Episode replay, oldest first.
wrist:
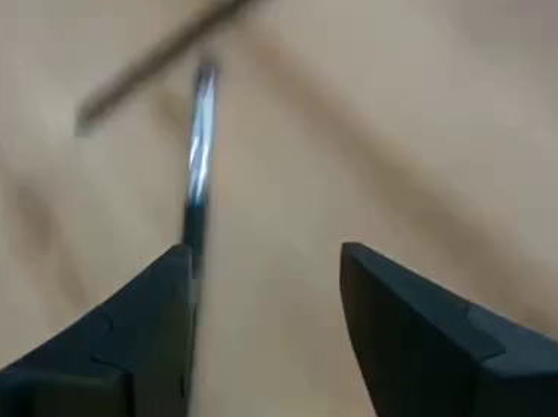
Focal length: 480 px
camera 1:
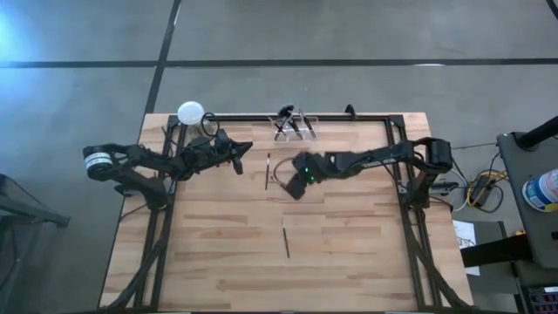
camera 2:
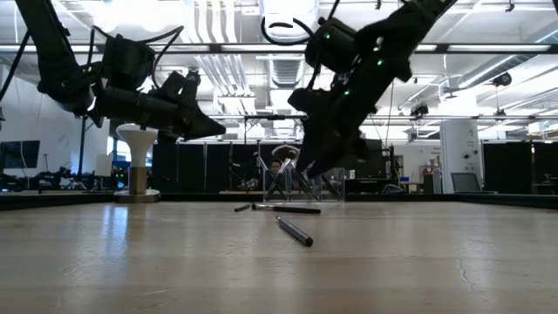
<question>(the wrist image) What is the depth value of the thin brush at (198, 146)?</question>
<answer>about 17.8 cm</answer>
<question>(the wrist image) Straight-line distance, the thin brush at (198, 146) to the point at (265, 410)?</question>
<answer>about 9.4 cm</answer>
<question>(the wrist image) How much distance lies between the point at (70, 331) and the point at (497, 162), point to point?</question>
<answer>about 14.2 cm</answer>
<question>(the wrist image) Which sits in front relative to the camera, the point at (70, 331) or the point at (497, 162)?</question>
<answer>the point at (70, 331)</answer>
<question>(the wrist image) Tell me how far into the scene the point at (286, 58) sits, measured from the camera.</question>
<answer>about 18.0 cm</answer>
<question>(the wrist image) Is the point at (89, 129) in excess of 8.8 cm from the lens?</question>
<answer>yes</answer>
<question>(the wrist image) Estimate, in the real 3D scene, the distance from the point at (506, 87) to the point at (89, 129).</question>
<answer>about 15.2 cm</answer>
